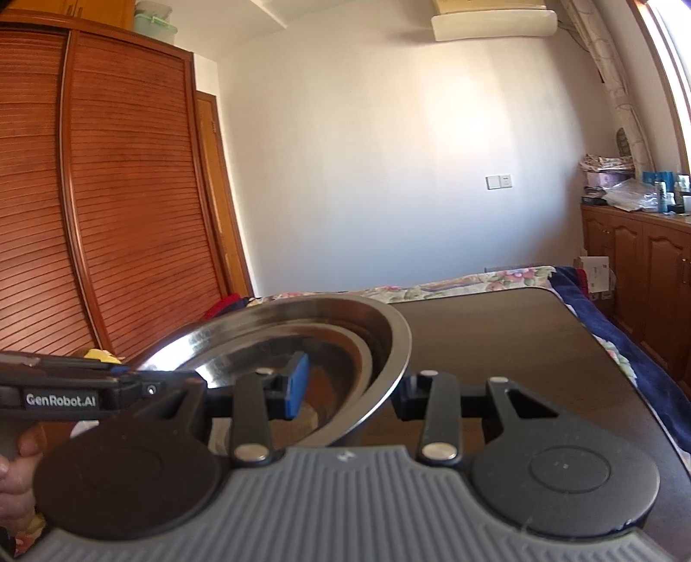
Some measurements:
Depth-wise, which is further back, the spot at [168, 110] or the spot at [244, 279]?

spot at [244, 279]

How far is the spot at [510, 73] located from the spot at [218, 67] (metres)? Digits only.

2.32

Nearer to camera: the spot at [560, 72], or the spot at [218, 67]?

spot at [560, 72]

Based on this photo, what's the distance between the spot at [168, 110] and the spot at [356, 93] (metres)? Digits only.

1.31

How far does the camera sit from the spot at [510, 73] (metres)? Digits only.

1.60

